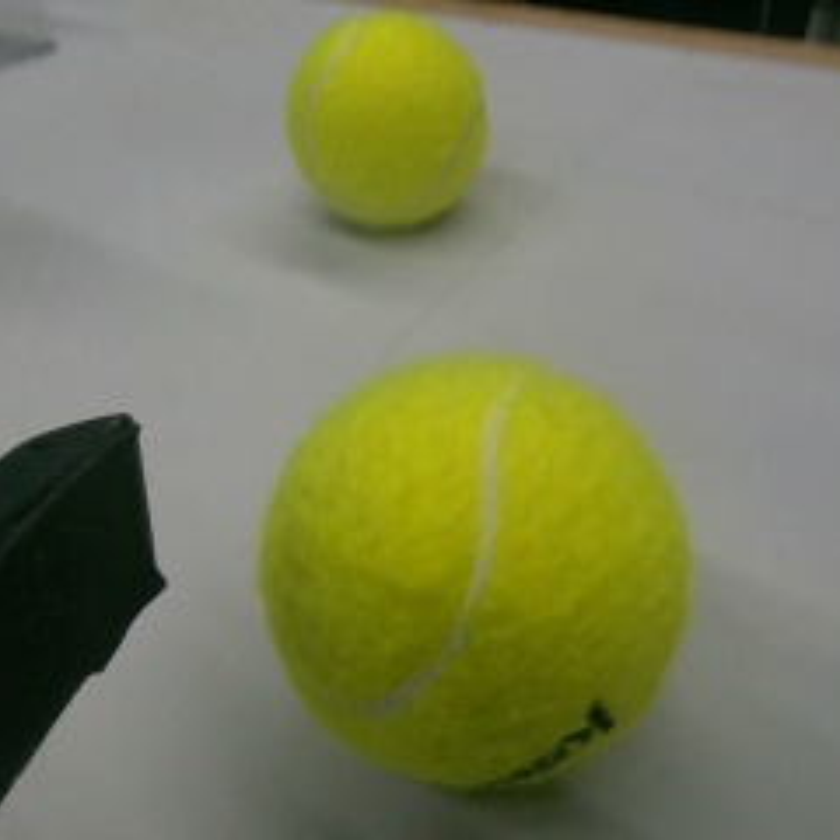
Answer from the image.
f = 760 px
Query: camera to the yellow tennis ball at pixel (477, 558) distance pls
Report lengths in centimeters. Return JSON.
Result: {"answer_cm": 9.1}
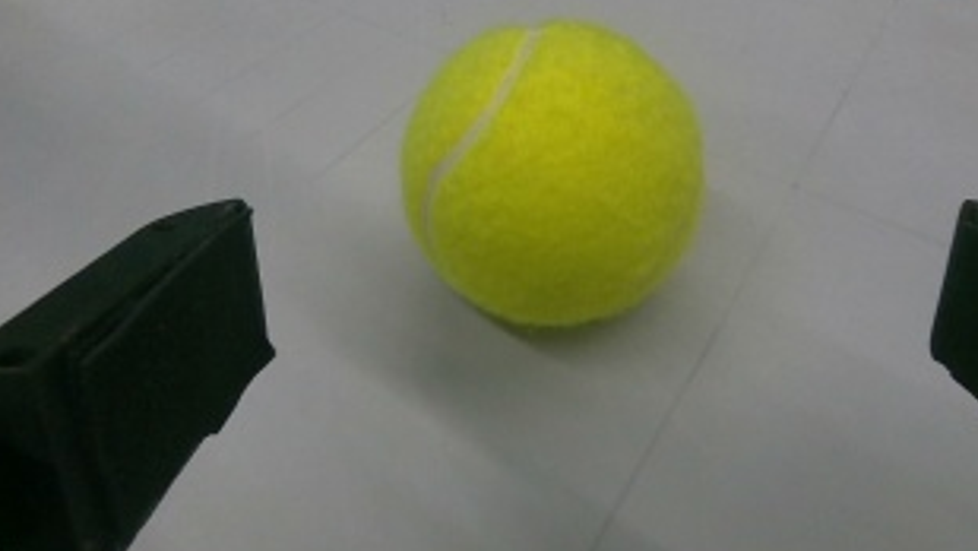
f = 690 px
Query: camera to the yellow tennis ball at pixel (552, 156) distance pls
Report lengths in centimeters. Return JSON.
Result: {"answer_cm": 12.3}
